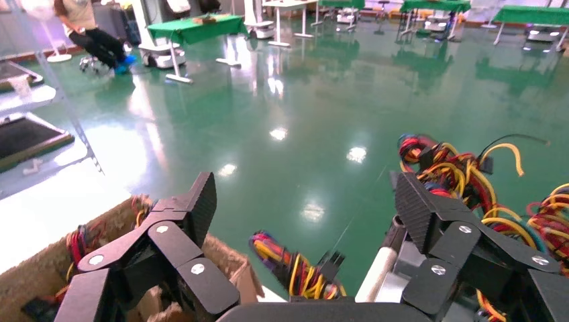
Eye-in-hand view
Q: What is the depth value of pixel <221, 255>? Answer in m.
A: Close to 0.397 m.
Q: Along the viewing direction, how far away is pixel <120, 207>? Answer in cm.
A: About 47.6 cm.
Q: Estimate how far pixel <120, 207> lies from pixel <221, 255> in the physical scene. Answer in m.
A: That's roughly 0.206 m.
